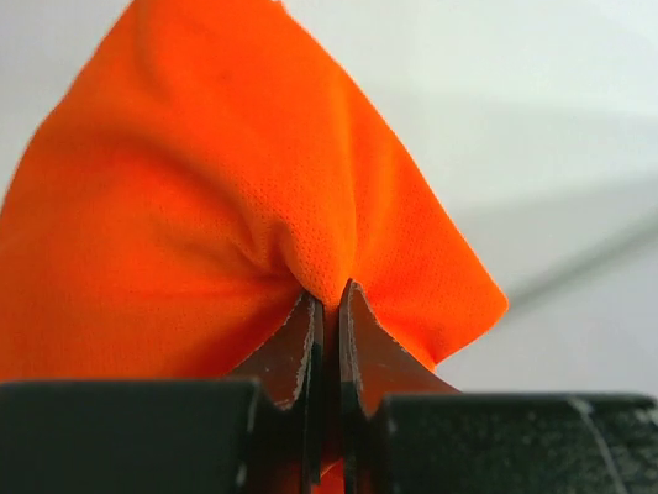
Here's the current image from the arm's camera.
How much more distant from the viewpoint is the surface at [638, 356] than the surface at [254, 120]?
=> 64.2 cm.
Give me the range from the camera to the surface at [145, 300].
=> 14.3 cm.
Is it more than 8 cm from the camera to the surface at [351, 227]? Reply YES or NO.
=> YES.
Tell me the distance between the camera and the surface at [447, 1].
=> 50.2 cm.
Now find how far the surface at [254, 120] is from the surface at [351, 227].
=> 4.4 cm.
How far is the surface at [447, 1] located from the surface at [577, 140]?
=> 32.5 cm.
